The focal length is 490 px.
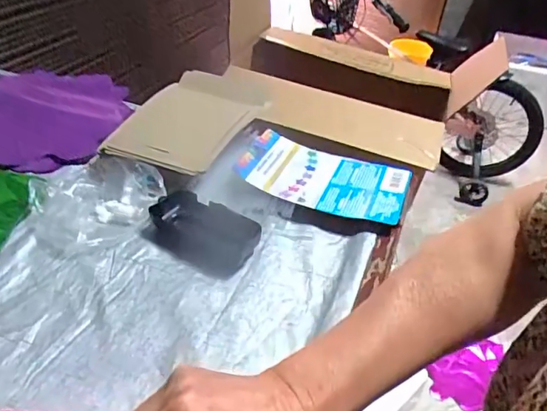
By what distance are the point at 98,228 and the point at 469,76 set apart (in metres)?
1.19

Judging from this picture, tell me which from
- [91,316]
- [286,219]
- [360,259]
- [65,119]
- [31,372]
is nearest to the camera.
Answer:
[31,372]

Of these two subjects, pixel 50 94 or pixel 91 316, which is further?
pixel 50 94

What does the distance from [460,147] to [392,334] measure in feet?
6.77

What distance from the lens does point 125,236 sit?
1.564 feet

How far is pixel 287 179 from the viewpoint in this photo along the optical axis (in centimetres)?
53.4

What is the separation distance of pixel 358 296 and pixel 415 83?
3.356ft

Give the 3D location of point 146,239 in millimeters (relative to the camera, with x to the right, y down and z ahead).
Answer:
(-124, 34, 476)

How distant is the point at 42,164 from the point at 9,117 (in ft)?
0.46

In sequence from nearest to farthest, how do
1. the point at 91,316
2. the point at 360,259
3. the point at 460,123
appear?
the point at 91,316
the point at 360,259
the point at 460,123

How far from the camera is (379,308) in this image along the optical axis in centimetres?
33.5

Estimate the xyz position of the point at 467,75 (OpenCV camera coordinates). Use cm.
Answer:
(53.8, -36.2, 134.5)

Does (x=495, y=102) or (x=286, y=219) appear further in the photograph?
(x=495, y=102)

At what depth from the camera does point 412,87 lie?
132.9 centimetres

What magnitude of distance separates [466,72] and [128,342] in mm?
1262

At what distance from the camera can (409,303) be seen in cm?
32.9

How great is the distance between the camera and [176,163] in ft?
1.70

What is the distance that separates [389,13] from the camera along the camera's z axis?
189.7 centimetres

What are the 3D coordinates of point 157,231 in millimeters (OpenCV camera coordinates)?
(-115, 25, 483)

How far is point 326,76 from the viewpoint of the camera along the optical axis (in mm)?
1386

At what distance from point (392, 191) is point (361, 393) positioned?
27.0cm

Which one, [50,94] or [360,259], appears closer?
[360,259]

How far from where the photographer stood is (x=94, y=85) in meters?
0.71
